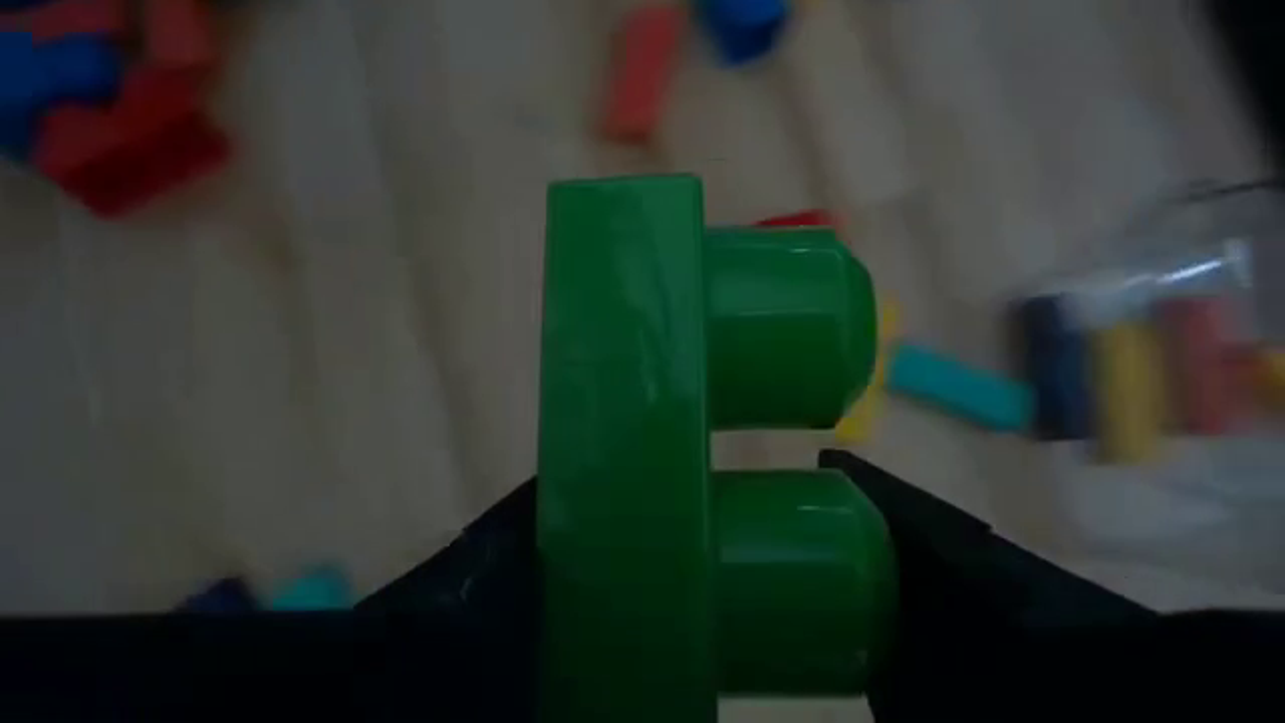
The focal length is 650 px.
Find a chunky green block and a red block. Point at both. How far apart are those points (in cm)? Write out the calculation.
Chunky green block: at (719, 581), depth ≈ 7.6 cm
Red block: at (127, 151), depth ≈ 27.1 cm
Difference in the image plane ≈ 25.5 cm
Depth difference = 27.1 − 7.6 = 19.5 cm
Straight-line distance = √(difference in the image plane² + depth difference²) = √(25.5² + 19.5²) = 32.1 cm
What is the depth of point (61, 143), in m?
0.26
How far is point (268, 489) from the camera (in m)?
0.28
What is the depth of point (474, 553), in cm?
6.9
